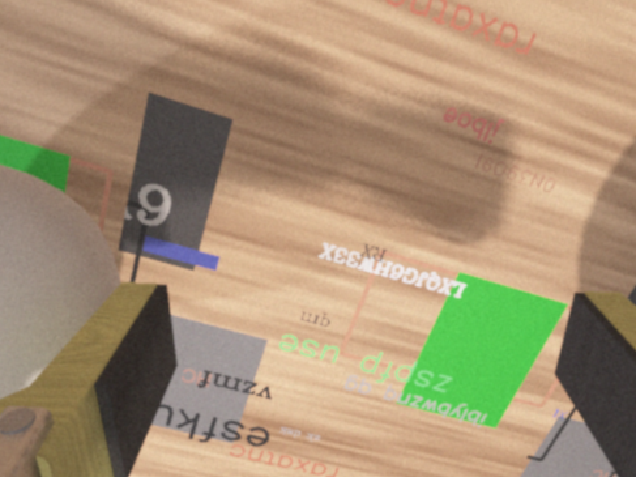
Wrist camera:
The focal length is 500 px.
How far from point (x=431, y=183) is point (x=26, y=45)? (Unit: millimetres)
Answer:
Around 124 millimetres
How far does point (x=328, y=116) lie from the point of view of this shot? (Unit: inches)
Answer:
Around 5.9 inches
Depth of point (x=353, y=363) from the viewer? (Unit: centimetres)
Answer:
Around 18.5 centimetres
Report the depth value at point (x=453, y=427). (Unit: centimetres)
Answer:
Around 19.7 centimetres
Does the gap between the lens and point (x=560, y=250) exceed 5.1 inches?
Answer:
Yes
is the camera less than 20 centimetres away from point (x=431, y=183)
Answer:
Yes
